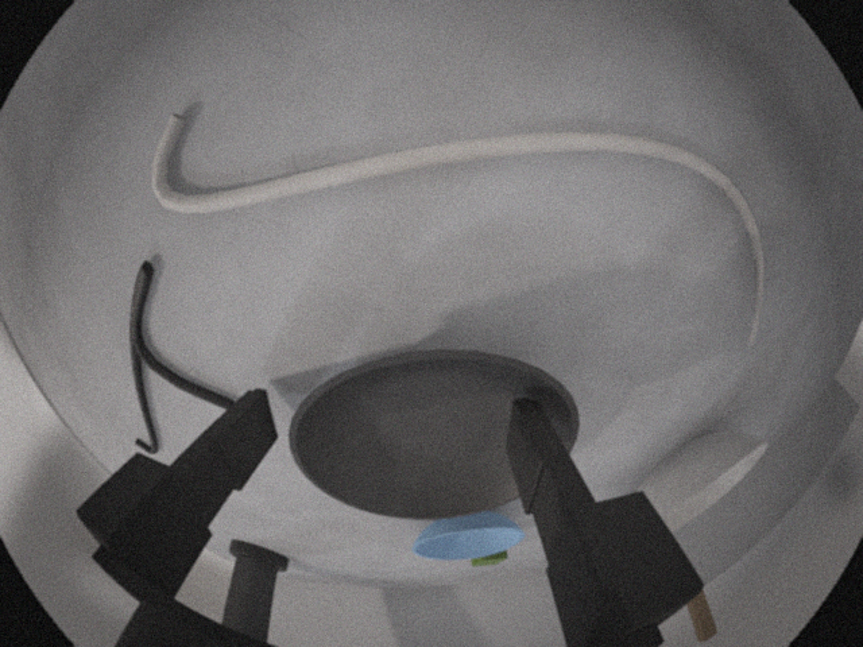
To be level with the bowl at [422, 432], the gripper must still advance 1.5 cm.
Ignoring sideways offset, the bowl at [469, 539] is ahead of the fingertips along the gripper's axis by 5.6 cm.
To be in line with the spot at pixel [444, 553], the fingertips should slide 3.0 cm to the right.
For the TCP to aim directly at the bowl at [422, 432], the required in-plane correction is 1.5 cm to the right and 1.4 cm down.
